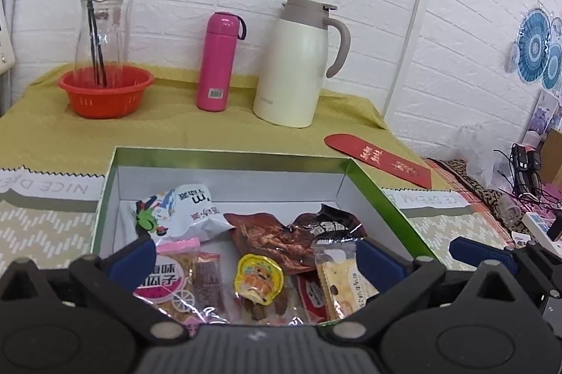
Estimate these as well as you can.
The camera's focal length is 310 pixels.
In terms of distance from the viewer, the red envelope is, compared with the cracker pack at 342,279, farther.
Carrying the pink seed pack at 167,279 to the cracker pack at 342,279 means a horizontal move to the right in the frame.
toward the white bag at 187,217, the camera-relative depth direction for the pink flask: closer
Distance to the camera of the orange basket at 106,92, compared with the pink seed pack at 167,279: farther.
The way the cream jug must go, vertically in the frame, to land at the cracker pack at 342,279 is down.
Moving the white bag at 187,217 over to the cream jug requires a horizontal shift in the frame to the right.
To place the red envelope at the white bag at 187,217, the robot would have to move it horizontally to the left in the image.
